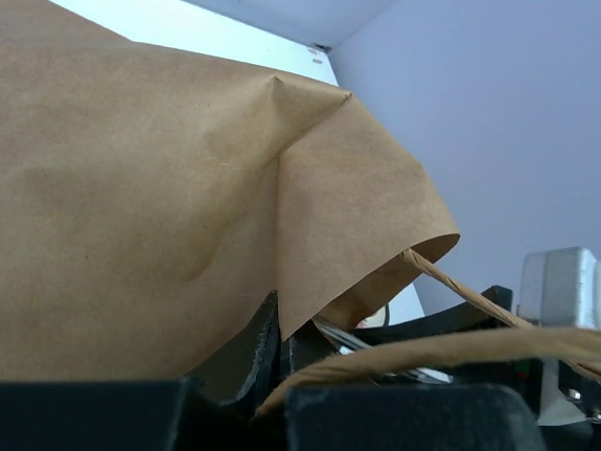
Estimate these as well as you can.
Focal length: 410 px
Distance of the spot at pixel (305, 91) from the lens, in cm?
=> Maybe 16.3 centimeters.
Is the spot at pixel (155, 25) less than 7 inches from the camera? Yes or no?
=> No
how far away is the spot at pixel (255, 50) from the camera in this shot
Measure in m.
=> 0.601 meters, roughly.
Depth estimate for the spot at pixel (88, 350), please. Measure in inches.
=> I'd estimate 5.6 inches.
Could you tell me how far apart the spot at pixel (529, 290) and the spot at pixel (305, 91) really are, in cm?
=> They're about 12.0 centimeters apart.
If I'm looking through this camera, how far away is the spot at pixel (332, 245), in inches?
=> I'd estimate 4.8 inches.
